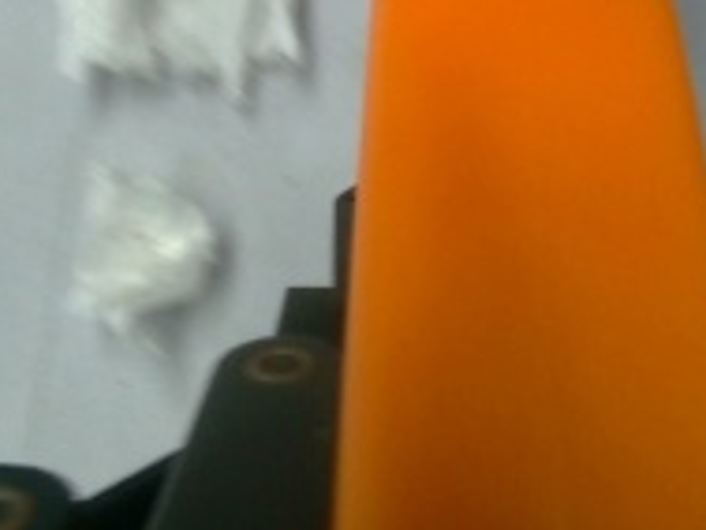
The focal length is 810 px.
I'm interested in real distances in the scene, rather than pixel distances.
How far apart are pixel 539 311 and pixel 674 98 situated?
3.0cm

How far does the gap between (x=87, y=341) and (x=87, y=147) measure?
43 mm

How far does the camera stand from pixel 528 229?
72 millimetres

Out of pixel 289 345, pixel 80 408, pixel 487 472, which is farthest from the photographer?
pixel 80 408

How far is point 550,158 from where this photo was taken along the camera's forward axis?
0.248 feet

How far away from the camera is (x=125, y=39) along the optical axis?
0.607 feet

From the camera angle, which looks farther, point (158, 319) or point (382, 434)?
point (158, 319)

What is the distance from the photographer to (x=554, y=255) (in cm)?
7.1

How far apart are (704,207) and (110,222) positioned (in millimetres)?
135

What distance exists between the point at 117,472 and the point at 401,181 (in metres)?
0.13

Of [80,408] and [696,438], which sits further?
[80,408]

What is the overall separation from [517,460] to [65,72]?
161mm

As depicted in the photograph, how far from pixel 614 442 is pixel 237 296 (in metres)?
0.13

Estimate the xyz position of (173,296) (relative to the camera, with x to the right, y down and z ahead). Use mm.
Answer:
(-38, 7, 178)

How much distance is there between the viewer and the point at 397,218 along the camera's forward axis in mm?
76

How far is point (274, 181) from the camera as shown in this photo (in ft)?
0.61

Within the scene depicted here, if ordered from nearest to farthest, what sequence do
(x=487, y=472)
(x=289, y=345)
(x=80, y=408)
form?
(x=487, y=472) < (x=289, y=345) < (x=80, y=408)

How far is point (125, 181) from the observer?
0.18 m

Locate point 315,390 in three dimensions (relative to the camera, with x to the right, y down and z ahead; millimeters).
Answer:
(-4, 13, 87)

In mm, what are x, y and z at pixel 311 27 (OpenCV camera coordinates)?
(-9, -54, 190)

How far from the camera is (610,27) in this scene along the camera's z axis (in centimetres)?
8.4

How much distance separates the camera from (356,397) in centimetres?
7.0

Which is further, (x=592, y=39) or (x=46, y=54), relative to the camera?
(x=46, y=54)
